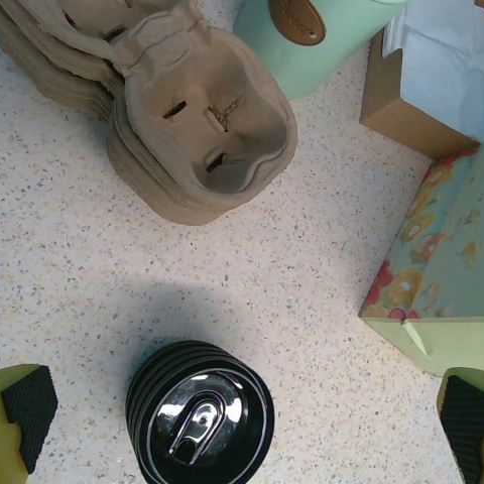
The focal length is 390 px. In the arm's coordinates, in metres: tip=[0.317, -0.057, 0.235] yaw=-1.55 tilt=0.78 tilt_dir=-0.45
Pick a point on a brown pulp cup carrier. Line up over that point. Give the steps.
Brown pulp cup carrier: pixel (196, 111)
Where the gripper would land: (123, 341)
Error right in the image: about 0.032 m
Error up in the image: about 0.164 m
Image right, in the arm's axes = (cos(yaw), sin(yaw)) = (cos(-1.55), sin(-1.55)) = (0.021, -1.000)
Image up, in the arm's axes = (-sin(yaw), cos(yaw)) = (1.000, 0.021)
Move = error right * image right + error up * image up = 0.032 * (0.021, -1.000) + 0.164 * (1.000, 0.021) = (0.165, -0.029) m
New position = tip + move = (0.317, -0.057) + (0.165, -0.029) = (0.482, -0.086) m
Length of the move = sqrt(0.165^2 + (-0.029)^2) = 0.168 m
Lined up before moving (within 0.02 m)? 0.168 >= 0.02, so no
